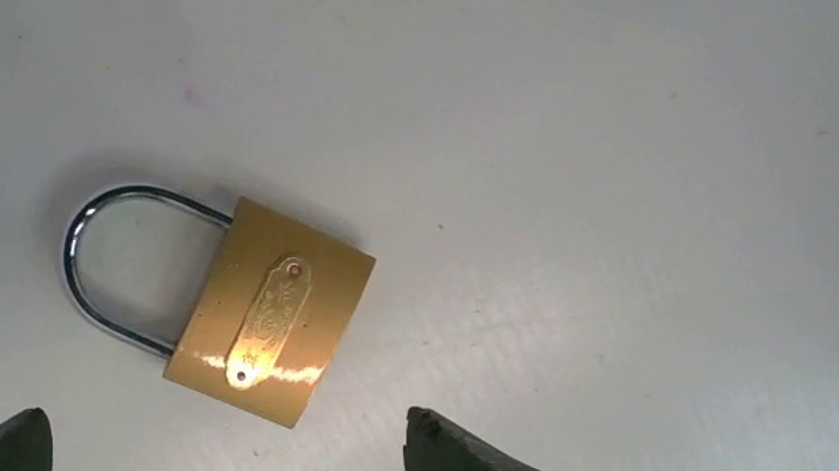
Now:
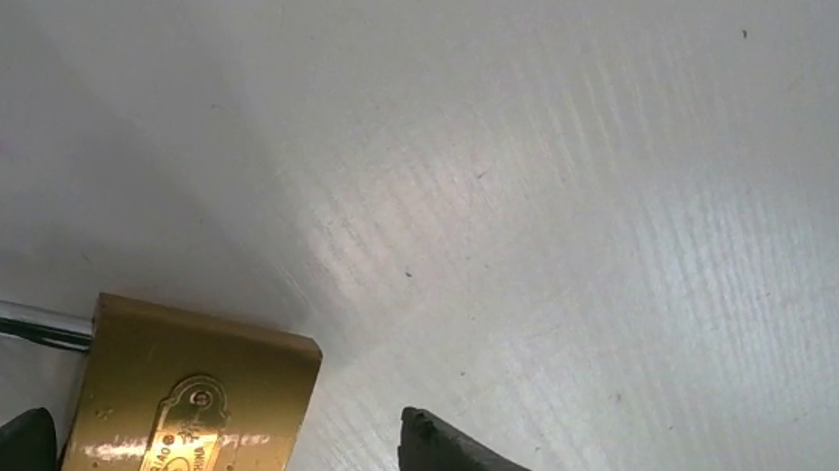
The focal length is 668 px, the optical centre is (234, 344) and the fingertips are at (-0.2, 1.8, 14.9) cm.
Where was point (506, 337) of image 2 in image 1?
[512, 287]
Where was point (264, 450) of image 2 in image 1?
[329, 318]
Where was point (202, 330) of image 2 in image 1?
[301, 225]
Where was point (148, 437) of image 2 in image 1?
[256, 290]
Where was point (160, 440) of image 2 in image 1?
[264, 294]
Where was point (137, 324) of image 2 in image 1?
[262, 213]
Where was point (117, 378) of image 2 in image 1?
[244, 244]
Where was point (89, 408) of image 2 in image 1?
[223, 261]
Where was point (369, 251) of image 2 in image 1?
[417, 205]
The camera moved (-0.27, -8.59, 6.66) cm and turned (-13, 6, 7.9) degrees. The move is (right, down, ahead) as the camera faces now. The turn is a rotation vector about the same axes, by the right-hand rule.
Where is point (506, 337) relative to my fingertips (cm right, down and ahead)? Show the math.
In image 1: (512, 287)
Lens distortion: small
Corrected for the turn = (512, 287) rotated by (13, -6, -7.9) degrees = (424, 100)
Shift in y = 100 - 337 = -237 px
Pixels from centre = 100 - 344 = -244 px
Depth = (focal length * move down - pixels from centre * move ahead) / shift = (668 * (-8.59) - (-244) * 6.66) / (-237) = (-5738.12 - (-1625.04)) / (-237) = -4113.08 / (-237) = 17.4 cm
Right of the camera = (x - centre x) * depth / focal length = (506 - 234) * 17.4 / 668 = 7.1 cm
Down from the camera = (y - centre y) * depth / focal length = (337 - 344) * 17.4 / 668 = -0.2 cm
From the fingertips = (right, down, depth) - fingertips = (7.1, -0.2, 17.4) - (-0.2, 1.8, 14.9) = (7.3, -2.0, 2.5) cm
Is that point where the fingertips would close? no
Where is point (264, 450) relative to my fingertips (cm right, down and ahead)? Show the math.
In image 1: (329, 318)
Lens distortion: small
Corrected for the turn = (329, 318) rotated by (13, -6, -7.9) degrees = (245, 155)
Shift in y = 155 - 450 = -295 px
Pixels from centre = 155 - 344 = -189 px
Depth = (focal length * move down - pixels from centre * move ahead) / shift = (668 * (-8.59) - (-189) * 6.66) / (-295) = (-5738.12 - (-1258.74)) / (-295) = -4479.38 / (-295) = 15.2 cm
Right of the camera = (x - centre x) * depth / focal length = (264 - 234) * 15.2 / 668 = 0.7 cm
Down from the camera = (y - centre y) * depth / focal length = (450 - 344) * 15.2 / 668 = 2.4 cm
From the fingertips = (right, down, depth) - fingertips = (0.7, 2.4, 15.2) - (-0.2, 1.8, 14.9) = (0.9, 0.6, 0.3) cm
Is that point where the fingertips would close? yes
